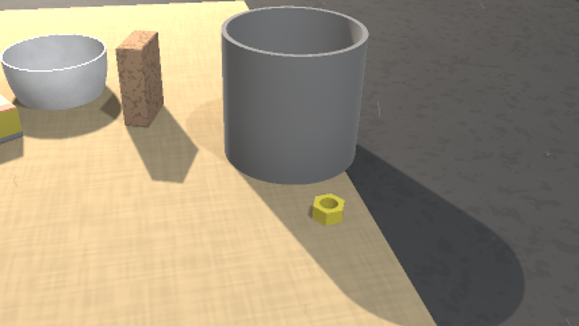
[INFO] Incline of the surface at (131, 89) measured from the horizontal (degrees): 90
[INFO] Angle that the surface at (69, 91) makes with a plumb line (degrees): 10
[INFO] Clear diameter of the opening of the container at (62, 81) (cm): 7.1
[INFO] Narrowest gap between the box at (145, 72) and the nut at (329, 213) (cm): 14.1
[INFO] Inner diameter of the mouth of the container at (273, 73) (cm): 8.0
